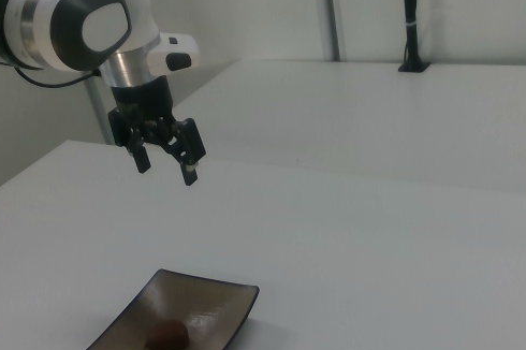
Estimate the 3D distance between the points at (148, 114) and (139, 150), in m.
0.115
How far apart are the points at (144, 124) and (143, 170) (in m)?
0.101
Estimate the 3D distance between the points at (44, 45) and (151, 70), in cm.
15.2
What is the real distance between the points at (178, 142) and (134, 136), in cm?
6.7
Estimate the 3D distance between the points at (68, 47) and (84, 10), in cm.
4.4
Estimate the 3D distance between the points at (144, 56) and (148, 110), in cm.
7.6
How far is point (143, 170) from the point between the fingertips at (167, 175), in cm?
4.4
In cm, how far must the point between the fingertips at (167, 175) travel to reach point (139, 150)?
5.7
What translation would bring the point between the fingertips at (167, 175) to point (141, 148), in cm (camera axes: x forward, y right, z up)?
0.4, -4.1, 4.0
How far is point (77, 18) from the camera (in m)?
0.706
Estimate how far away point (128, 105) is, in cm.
86.2
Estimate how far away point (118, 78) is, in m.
0.831
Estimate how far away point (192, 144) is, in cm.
89.2
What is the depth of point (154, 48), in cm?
82.5
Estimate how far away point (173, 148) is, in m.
0.906
